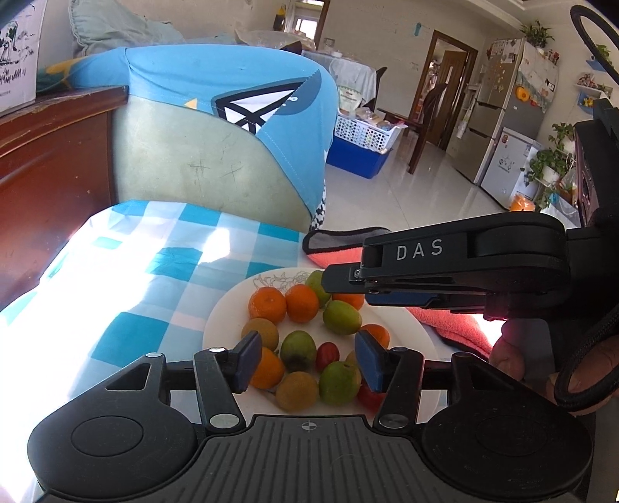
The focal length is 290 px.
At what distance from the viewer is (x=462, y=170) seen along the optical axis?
9.217 ft

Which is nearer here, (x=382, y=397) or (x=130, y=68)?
(x=382, y=397)

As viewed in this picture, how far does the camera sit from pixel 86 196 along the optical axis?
28.7cm

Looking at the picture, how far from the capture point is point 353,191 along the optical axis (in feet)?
4.871

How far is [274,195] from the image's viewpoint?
37.6 cm

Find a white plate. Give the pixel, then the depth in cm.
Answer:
(224,310), 23.7 cm

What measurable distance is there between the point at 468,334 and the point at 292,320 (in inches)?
7.26

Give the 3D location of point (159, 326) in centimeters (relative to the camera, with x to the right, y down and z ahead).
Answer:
(-12.9, 5.1, 22.1)

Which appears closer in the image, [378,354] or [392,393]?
[392,393]

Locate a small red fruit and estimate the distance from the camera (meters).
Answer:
(327, 354), 0.214 meters

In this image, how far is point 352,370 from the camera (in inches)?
7.57

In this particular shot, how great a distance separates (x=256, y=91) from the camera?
0.295 m

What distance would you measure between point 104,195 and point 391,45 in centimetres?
472.2

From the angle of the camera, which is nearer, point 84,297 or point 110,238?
point 84,297

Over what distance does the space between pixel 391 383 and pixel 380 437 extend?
0.026 m

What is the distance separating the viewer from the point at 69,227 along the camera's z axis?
0.264 meters

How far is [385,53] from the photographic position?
11.244 ft

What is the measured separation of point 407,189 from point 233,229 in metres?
1.637

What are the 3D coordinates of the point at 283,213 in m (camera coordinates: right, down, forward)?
(-0.036, -0.074, 0.392)
